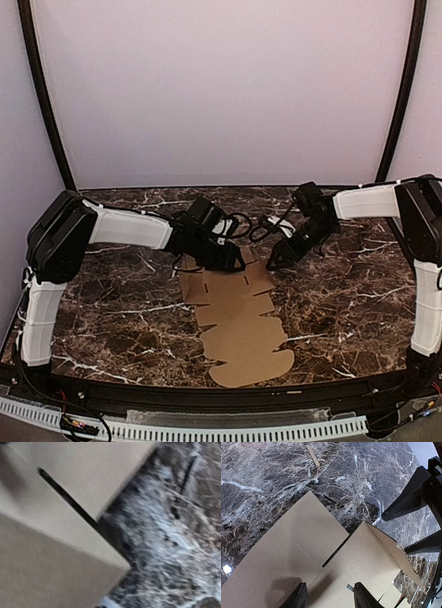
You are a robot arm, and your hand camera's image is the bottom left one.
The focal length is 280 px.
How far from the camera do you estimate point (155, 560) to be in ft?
0.359

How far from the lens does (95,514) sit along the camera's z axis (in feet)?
0.374

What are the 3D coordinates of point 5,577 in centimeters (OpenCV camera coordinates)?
(-3.1, 1.6, 7.7)

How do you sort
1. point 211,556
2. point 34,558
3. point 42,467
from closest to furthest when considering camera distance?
1. point 34,558
2. point 211,556
3. point 42,467

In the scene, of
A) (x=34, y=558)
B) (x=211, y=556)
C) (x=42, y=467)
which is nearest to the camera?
(x=34, y=558)

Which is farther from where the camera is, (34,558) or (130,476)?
(130,476)

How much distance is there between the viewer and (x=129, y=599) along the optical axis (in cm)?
11.2

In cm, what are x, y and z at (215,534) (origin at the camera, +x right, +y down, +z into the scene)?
(4.1, 0.4, 10.3)

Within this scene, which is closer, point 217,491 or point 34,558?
point 34,558

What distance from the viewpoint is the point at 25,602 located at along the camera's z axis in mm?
87

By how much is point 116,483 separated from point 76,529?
0.028 m

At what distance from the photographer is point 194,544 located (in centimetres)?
10.5

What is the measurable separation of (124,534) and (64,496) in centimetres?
3.1

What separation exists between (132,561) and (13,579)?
5.1 cm

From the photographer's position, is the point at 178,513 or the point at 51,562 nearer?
the point at 51,562

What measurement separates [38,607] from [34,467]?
0.219 ft

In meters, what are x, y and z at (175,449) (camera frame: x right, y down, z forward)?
(0.027, -0.030, 0.108)

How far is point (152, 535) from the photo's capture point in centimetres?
11.0

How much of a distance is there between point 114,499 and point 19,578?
0.174ft

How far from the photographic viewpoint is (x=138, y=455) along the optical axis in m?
0.110

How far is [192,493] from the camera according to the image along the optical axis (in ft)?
0.347

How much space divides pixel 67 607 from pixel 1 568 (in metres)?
0.034

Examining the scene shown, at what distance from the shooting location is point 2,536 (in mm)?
71
